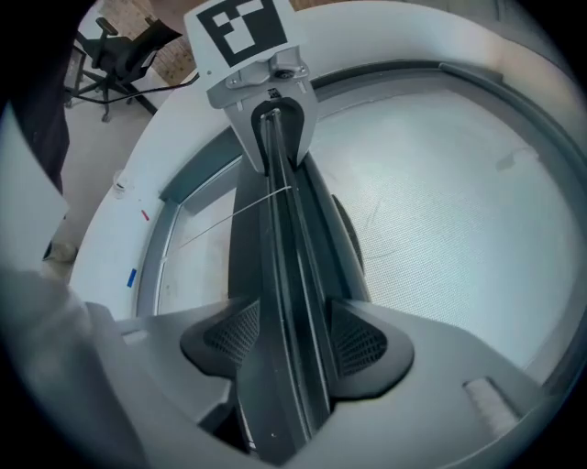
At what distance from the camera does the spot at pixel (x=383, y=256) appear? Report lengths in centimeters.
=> 16.5 centimeters
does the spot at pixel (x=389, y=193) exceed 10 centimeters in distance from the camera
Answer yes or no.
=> yes
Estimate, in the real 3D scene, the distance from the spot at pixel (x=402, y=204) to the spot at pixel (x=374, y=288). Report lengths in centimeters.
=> 13.1 centimeters
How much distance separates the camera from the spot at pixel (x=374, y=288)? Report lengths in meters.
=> 0.155 meters
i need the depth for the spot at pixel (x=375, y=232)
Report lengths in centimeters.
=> 18.3 centimeters
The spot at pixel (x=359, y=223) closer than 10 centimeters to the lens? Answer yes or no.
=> no
